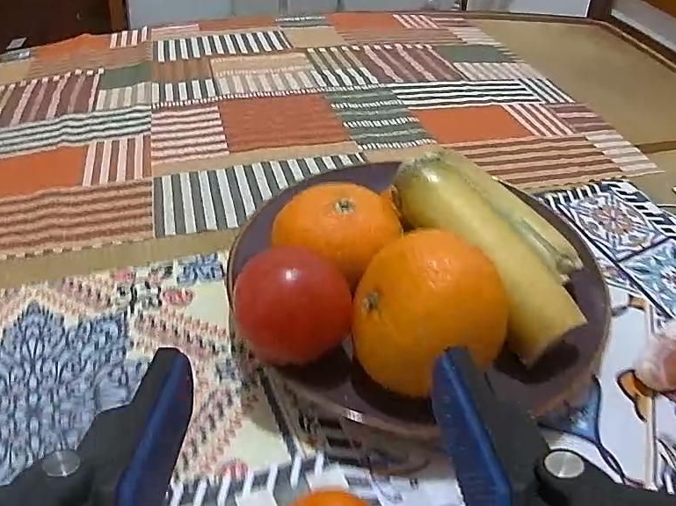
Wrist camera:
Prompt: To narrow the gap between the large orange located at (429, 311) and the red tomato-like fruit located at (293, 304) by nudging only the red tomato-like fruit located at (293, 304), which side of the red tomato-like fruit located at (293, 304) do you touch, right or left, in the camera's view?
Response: left

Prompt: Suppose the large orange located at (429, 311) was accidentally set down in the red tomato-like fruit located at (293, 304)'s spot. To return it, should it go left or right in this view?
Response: right

